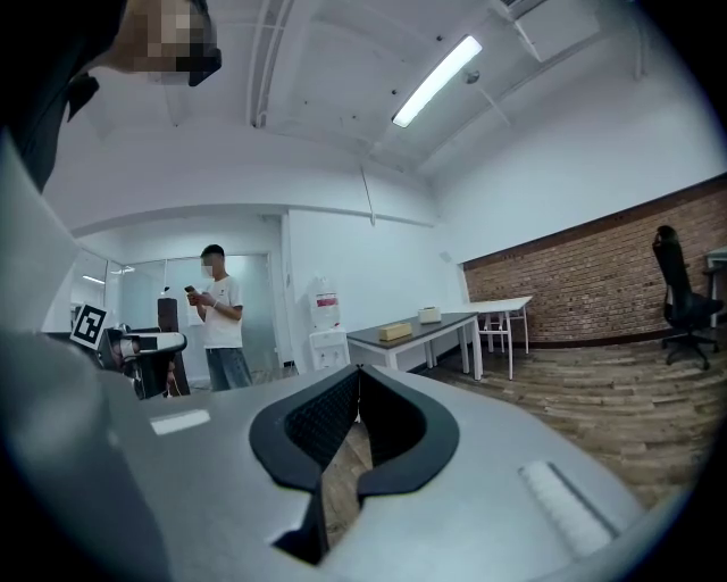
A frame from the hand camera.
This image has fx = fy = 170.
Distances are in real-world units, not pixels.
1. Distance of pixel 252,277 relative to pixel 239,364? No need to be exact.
I'd say 8 ft.
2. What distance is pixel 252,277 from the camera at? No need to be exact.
Roughly 10 ft from the viewpoint.
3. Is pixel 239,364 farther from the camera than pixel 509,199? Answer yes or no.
no
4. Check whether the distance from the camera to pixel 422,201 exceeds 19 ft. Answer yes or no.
no
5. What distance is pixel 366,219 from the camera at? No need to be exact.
7 ft or so.
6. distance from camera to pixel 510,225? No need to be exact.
I'd estimate 6 ft.
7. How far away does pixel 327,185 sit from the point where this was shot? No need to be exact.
6 ft or so.
